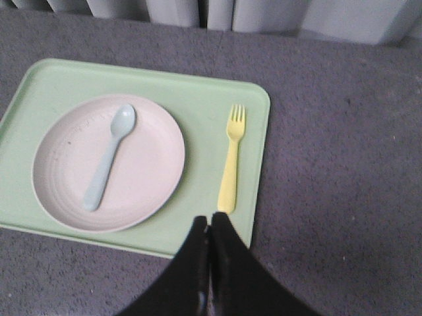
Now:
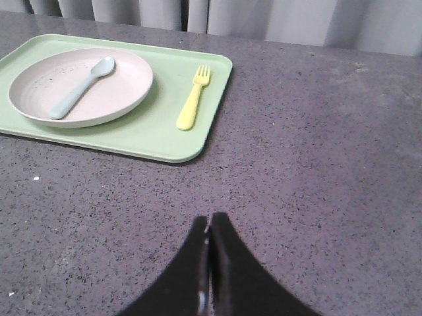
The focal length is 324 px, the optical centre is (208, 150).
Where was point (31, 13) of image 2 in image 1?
[14, 8]
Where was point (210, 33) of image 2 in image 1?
[235, 29]
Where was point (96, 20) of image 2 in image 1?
[94, 15]
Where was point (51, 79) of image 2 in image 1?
[69, 143]
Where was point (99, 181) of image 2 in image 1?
hidden
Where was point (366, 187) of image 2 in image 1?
[419, 287]
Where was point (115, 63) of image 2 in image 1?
[134, 112]
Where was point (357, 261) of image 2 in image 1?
out of view
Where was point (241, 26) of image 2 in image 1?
[275, 18]
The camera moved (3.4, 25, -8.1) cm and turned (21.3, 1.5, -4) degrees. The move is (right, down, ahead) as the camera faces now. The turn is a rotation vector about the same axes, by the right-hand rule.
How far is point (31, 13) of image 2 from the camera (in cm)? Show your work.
Same point in image 1: (14, 8)
Lens distortion: small
Corrected for the turn = (14, 8) rotated by (-21.3, -1.5, 4) degrees = (26, 123)
Parallax in y = 123 - 13 = 110 px
Pixels from centre = 123 - 150 = -27 px
Depth = (focal length × move down - pixels from centre × move ahead) / parallax = (324 × 25 - (-27) × (-8.1)) / 110 = (8100 - 218.7) / 110 = 7881.3 / 110 = 71.6 cm
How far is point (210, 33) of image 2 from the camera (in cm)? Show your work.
Same point in image 1: (235, 29)
Lens distortion: small
Corrected for the turn = (235, 29) rotated by (-21.3, -1.5, 4) degrees = (229, 156)
Parallax in y = 156 - 33 = 123 px
Pixels from centre = 156 - 150 = 6 px
Depth = (focal length × move down - pixels from centre × move ahead) / parallax = (324 × 25 - 6 × (-8.1)) / 123 = (8100 - (-48.6)) / 123 = 8148.6 / 123 = 66.2 cm
